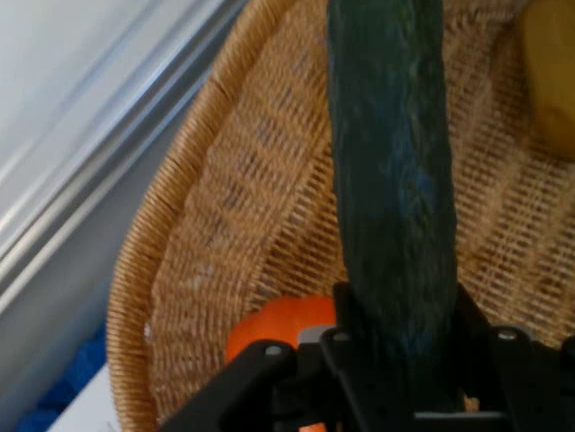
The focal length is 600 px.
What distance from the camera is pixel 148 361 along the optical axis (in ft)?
1.09

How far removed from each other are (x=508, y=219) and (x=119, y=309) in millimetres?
215

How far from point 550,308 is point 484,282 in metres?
0.03

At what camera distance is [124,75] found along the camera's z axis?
1.438 ft

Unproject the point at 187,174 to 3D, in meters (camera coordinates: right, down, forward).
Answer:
(-0.056, -0.023, 0.337)

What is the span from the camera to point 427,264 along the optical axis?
0.15 metres

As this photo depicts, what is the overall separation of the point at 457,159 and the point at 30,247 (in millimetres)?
300

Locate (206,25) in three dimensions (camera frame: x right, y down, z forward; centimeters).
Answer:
(-5.8, -13.6, 43.1)

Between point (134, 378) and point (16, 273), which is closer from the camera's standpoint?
point (134, 378)

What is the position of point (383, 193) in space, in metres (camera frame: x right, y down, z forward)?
(0.023, -0.005, 0.145)

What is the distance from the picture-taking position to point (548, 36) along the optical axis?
29.4 centimetres

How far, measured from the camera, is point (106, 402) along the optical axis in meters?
0.40

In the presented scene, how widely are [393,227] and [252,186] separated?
212 millimetres

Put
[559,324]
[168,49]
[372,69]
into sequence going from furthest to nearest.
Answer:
[168,49] > [559,324] > [372,69]

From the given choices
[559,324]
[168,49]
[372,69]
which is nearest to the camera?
[372,69]

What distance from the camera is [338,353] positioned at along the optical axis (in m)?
0.13

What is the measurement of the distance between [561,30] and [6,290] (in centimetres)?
39.3

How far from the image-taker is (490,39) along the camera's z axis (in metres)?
0.35

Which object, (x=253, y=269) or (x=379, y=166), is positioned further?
(x=253, y=269)

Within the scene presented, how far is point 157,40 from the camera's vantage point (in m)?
0.44

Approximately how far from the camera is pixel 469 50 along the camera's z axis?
352 millimetres

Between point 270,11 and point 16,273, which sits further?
point 16,273

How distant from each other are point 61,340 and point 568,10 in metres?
0.43
